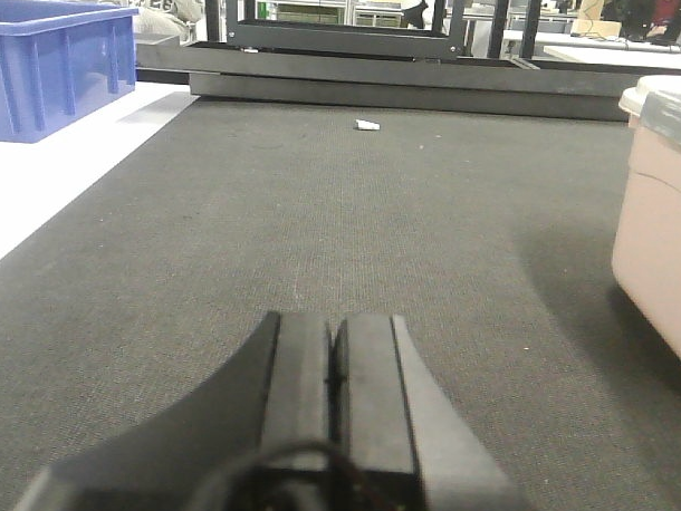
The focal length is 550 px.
Q: How far would I have to move to get from point (439, 138) to point (563, 241) in a straight line, in centimeters? A rough figure will do. Number only.
A: 35
Q: What's the straight distance from the blue open crate at pixel (50, 64) over to the small white scrap at pixel (365, 125), in centimeters? A rough figure will do. Number only.
A: 46
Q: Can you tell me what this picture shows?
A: A gripper points out over a dark, mostly empty surface, with a blue bin to the left, a pinkish container to the right, a small white piece farther back and a dark metal frame behind.
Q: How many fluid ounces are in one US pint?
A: 16 fluid ounces
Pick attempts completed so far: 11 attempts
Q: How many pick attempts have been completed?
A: 11 pick attempts have been completed.
Q: Along the viewing direction, how far away is the small white scrap at pixel (365, 125), in centimeters? A rough figure will do. Number only.
A: 86
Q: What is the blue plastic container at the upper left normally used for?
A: It is normally used for storing or carrying items.
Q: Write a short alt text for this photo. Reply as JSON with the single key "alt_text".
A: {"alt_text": "Gripper view over a dark mat with a blue bin on the left and a pinkish container on the right"}
